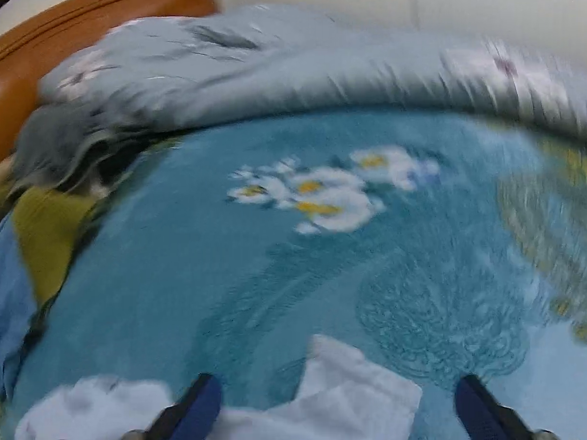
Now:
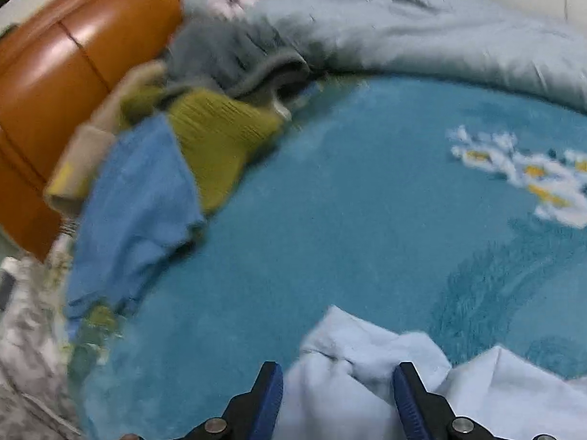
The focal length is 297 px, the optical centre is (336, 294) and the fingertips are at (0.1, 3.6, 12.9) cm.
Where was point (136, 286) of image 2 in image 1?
[7, 375]
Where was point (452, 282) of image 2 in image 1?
[203, 326]
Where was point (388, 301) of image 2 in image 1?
[154, 356]
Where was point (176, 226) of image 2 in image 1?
[23, 318]
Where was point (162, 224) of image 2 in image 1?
[13, 318]
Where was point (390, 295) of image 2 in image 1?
[156, 350]
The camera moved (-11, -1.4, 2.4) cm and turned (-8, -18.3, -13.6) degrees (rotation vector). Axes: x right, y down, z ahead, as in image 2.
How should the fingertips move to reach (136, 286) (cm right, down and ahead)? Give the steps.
Match in image 1: (7, 375)
Lens distortion: too large to triangulate
Depth by eye ≈ 27.1 cm
Right of the camera ≈ -21.8 cm
Down from the camera ≈ -0.9 cm
From the fingertips = (right, down, depth) - fingertips = (-21.8, -0.9, 27.1) - (0.1, 3.6, 12.9) = (-21.9, -4.5, 14.2) cm
Between the fingers? no
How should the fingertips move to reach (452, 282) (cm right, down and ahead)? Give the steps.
Match in image 1: (203, 326)
Lens distortion: too large to triangulate
Depth by eye ≈ 19.8 cm
Right of the camera ≈ 8.2 cm
Down from the camera ≈ -0.8 cm
From the fingertips = (right, down, depth) - fingertips = (8.2, -0.8, 19.8) - (0.1, 3.6, 12.9) = (8.1, -4.4, 6.9) cm
Between the fingers? no
